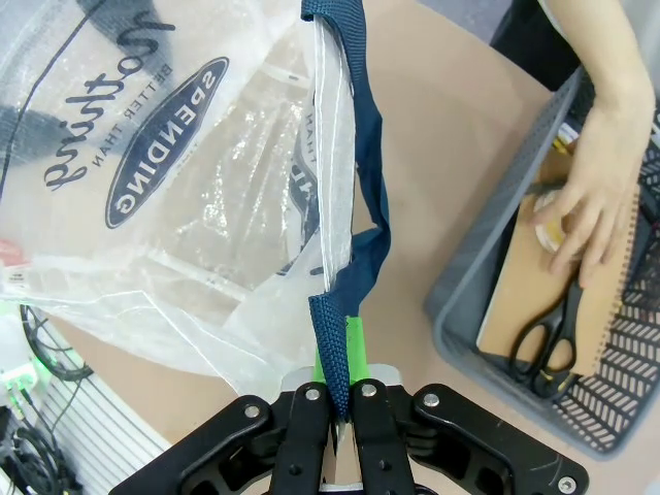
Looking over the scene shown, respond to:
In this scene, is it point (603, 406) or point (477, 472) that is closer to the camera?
point (477, 472)

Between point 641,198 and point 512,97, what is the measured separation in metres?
0.193

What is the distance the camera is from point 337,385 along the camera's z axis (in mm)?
108

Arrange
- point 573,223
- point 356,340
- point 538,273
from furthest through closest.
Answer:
point 538,273
point 573,223
point 356,340

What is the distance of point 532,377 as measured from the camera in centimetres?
34.2

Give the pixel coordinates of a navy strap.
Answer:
(380, 215)

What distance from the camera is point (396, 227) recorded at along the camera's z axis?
0.377 m

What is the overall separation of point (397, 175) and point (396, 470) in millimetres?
338

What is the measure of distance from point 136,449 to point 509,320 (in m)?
0.640

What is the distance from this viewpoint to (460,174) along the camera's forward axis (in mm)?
374

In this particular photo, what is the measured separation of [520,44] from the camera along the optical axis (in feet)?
1.319

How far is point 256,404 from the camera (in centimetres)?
9.8

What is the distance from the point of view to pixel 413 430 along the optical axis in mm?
95

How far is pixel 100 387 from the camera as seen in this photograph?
0.559m

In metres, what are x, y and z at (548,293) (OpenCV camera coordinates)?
(0.226, 0.040, 0.343)

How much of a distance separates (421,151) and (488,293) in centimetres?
16.4

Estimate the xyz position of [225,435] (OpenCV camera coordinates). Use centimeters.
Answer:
(-2.7, 4.6, 8.5)

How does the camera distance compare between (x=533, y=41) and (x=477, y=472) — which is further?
(x=533, y=41)
